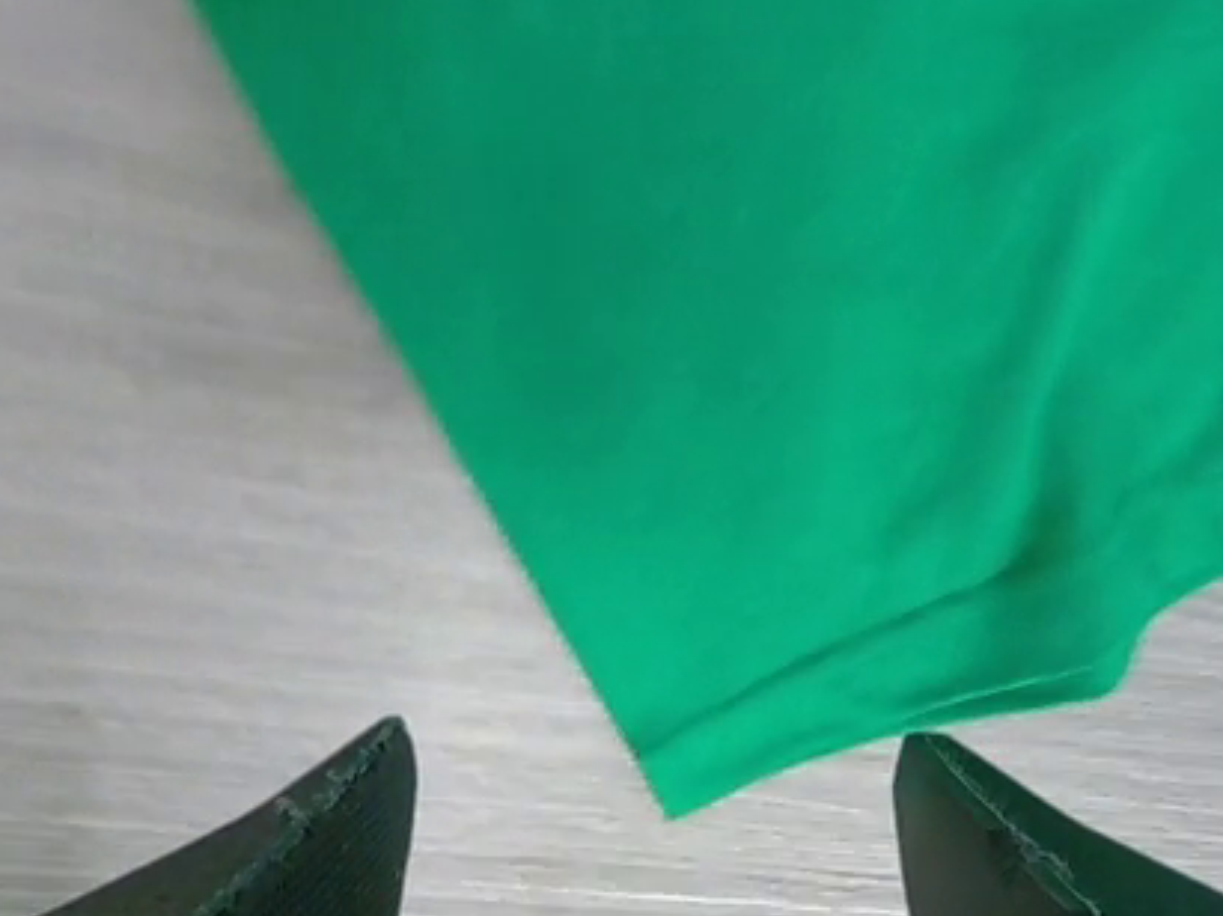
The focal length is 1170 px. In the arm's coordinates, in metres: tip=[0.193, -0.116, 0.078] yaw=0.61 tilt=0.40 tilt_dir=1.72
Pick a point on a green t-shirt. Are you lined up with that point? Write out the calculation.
Green t-shirt: at (897, 286)
Where the gripper would land: (594, 530)
Error right in the image ≈ 0.051 m
Error up in the image ≈ 0.041 m
Image right, in the arm's axes = (cos(yaw), sin(yaw)) = (cos(0.61), sin(0.61)) = (0.820, 0.573)
Image up, in the arm's axes = (-sin(yaw), cos(yaw)) = (-0.573, 0.820)
Move = error right · image right + error up · image up = 0.051 · (0.820, 0.573) + 0.041 · (-0.573, 0.820) = (0.018, 0.063) m
Goal = tip + move = (0.193, -0.116) + (0.018, 0.063) = (0.211, -0.053) m
Length of the move = √(0.018² + 0.063²) = 0.066 m
Lined up (within 0.02 m)? 0.066 ≥ 0.02, so no
